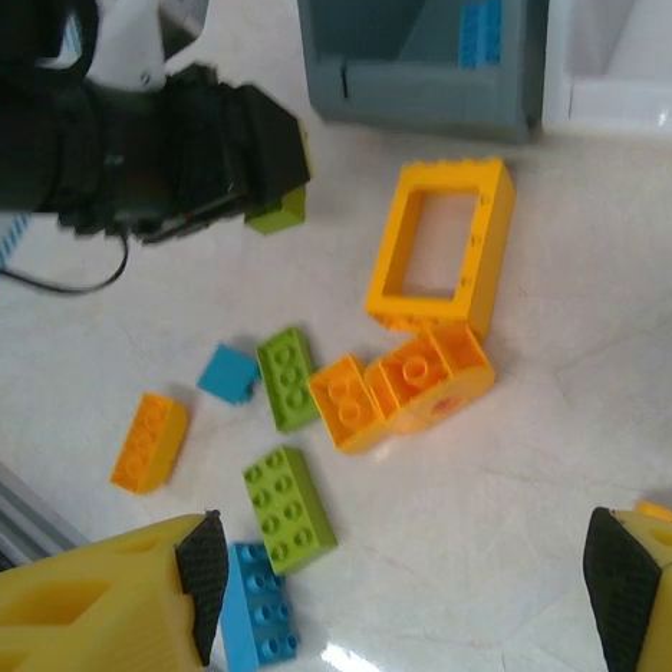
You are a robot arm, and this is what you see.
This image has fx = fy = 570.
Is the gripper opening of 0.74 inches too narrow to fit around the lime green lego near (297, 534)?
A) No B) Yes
B)

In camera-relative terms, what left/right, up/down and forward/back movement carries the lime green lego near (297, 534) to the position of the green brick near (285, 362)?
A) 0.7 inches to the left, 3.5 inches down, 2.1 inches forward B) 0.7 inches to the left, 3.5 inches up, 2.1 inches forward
B)

